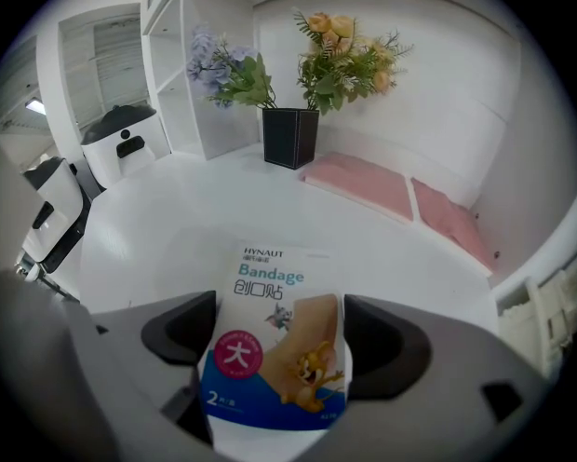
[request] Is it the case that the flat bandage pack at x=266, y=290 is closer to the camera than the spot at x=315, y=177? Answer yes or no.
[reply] Yes.
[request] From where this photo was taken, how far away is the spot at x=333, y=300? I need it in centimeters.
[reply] Roughly 11.0 centimeters.
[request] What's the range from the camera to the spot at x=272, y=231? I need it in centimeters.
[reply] Looks like 16.6 centimeters.
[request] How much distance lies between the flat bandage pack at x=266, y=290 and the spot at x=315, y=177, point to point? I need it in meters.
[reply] About 0.208 meters.
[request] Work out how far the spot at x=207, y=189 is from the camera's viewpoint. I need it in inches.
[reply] That's 8.9 inches.
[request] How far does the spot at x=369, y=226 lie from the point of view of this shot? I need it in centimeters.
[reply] The depth is 17.8 centimeters.
